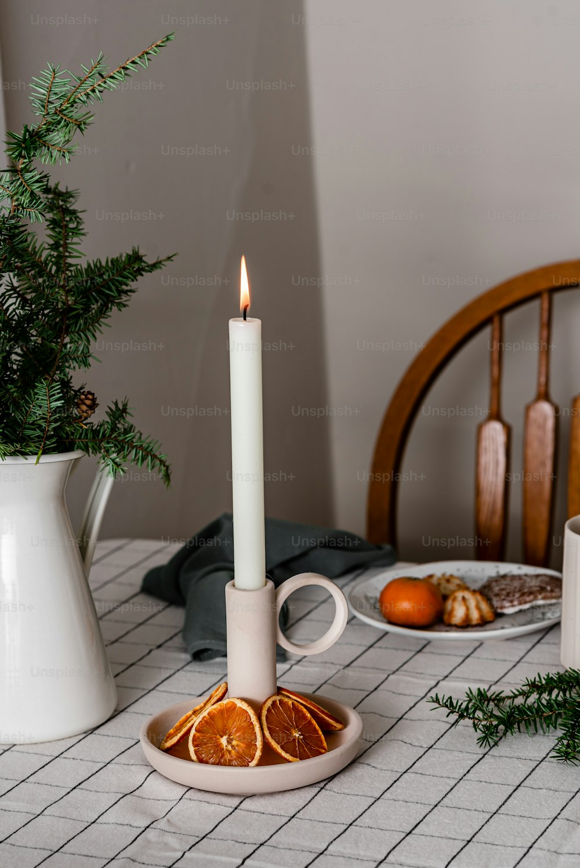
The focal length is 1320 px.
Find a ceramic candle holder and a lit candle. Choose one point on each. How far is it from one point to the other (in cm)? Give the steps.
Ceramic candle holder: pixel (255, 689), depth ≈ 89.6 cm
Lit candle: pixel (247, 444), depth ≈ 87.1 cm
Offset across the image ≈ 16.7 cm
Depth offset = 89.6 − 87.1 = 2.5 cm
Straight-line distance = √(offset across the image² + depth offset²) = √(16.7² + 2.5²) = 16.9 cm
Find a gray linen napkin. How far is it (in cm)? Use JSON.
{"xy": [216, 570], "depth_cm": 119.6}
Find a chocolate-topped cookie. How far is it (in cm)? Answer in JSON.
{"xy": [521, 591], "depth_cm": 117.0}
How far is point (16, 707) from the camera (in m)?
0.951
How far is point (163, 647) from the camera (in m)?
1.132
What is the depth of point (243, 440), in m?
0.870
